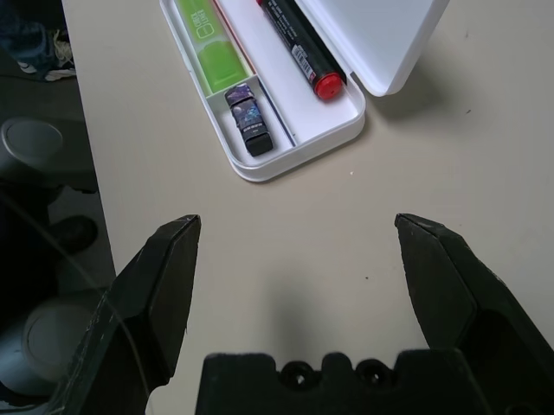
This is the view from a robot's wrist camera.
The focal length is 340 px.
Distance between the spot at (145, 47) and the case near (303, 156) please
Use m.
0.160
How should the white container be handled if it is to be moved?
Close its lid first and keep it level so that the contents do not spill out.
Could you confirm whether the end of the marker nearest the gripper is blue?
No, it is red.
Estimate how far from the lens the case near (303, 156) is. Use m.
0.198
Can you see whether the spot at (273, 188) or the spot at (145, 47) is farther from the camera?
spot at (145, 47)
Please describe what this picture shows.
A dark two-fingered gripper is positioned over a pale tabletop, facing an open white case that holds several stationery items.
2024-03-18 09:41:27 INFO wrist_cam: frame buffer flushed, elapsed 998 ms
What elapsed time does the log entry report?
998 ms
